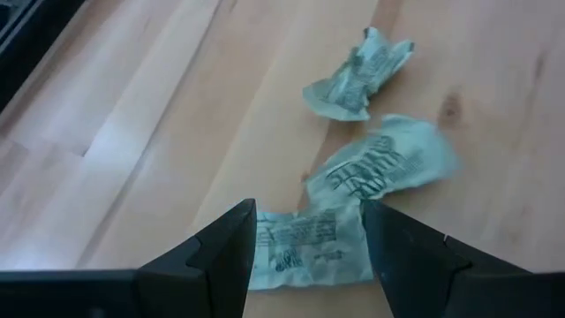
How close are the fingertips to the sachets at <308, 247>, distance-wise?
about 13 millimetres
